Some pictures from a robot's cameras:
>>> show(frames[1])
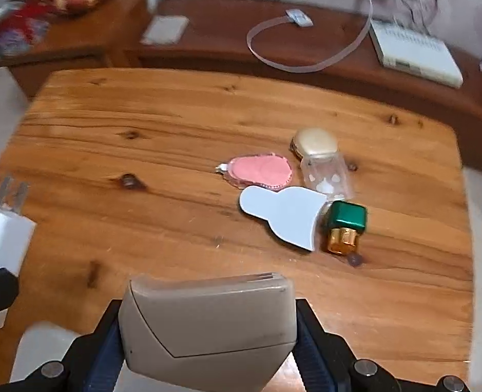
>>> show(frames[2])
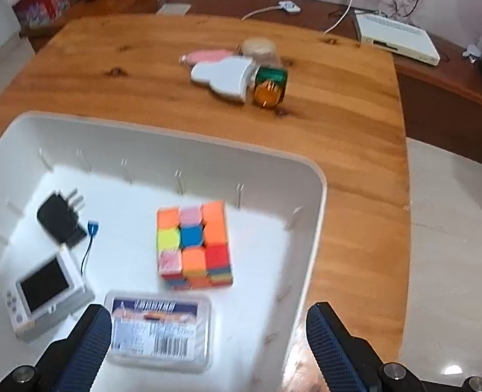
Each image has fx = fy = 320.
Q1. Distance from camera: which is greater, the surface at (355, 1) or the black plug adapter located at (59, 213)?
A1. The surface at (355, 1) lies farther out.

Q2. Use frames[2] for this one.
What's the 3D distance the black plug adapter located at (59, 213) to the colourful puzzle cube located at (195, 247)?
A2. It comes to 15.2 cm.

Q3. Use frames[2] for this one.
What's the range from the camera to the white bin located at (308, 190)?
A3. Roughly 24.1 cm.

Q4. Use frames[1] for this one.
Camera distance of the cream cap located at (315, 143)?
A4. The depth is 34.0 cm.

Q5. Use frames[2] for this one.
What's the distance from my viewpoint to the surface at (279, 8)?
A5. The surface at (279, 8) sits about 107.6 cm away.

